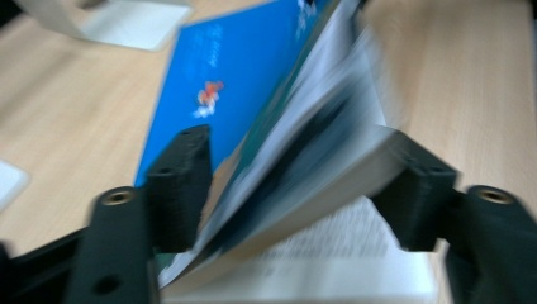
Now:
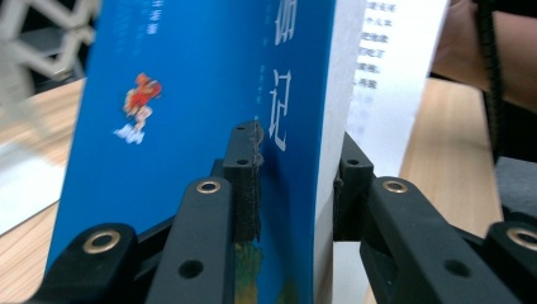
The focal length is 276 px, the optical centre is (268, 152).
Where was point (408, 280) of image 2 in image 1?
on the gripper
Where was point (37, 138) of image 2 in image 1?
out of view
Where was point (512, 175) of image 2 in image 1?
out of view
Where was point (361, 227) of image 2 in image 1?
on the gripper
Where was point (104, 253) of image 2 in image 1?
on the gripper
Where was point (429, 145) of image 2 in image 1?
[447, 41]
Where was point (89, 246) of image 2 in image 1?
on the gripper
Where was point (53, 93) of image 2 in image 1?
out of view
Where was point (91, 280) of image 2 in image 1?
on the gripper
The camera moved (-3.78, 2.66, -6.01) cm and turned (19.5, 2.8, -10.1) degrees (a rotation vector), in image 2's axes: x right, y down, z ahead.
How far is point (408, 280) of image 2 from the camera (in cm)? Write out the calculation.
Same point in image 1: it moves with the camera, so can't triangulate
Estimated depth ~ 5.2 cm
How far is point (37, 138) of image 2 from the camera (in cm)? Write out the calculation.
Same point in image 1: out of view, so can't triangulate
Estimated depth ~ 32.3 cm
